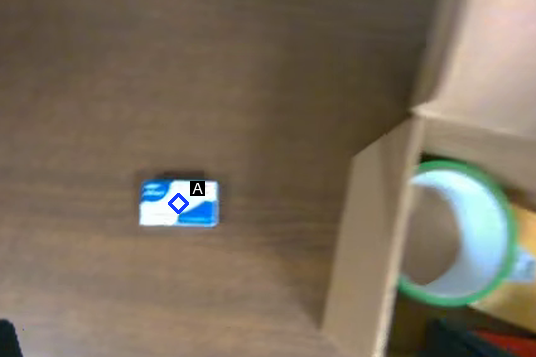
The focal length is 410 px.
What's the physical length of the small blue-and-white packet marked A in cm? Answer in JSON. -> {"result_cm": 5.5}
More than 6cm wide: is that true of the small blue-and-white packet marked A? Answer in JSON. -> {"result": false}
